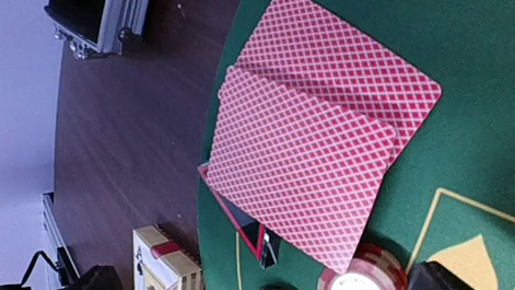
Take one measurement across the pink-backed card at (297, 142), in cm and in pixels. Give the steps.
True size ≈ 5.9 cm
Edges: (267, 225), (315, 96)
Apparent size = √((315 − 267)² + (225 − 96)²) = 138 px
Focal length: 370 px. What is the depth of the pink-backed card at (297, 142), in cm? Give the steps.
Distance from the camera = focal length × true size ÷ apparent size = 370 × 5.9 ÷ 138 = 15.8 cm
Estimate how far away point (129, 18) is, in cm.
24.2
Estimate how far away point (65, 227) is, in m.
0.48
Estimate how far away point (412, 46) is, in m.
0.12
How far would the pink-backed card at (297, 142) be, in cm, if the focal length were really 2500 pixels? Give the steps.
Distance from the camera = focal length × true size ÷ apparent size = 2500 × 5.9 ÷ 138 = 106.9 cm
